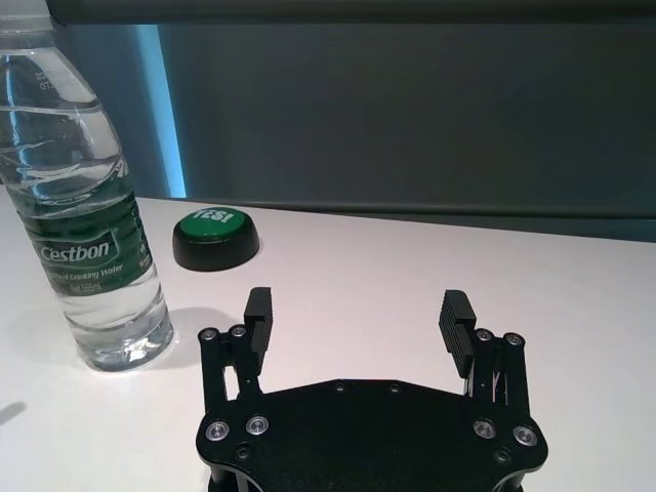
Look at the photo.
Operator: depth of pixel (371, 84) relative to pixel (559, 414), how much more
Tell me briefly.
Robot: Pixel (371, 84) sits 0.424 metres further back.
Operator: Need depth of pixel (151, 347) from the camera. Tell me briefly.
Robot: Looks like 0.281 metres.
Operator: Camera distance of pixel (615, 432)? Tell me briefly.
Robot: I'd say 0.231 metres.
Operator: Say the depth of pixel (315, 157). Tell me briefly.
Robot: It's roughly 0.753 metres from the lens.
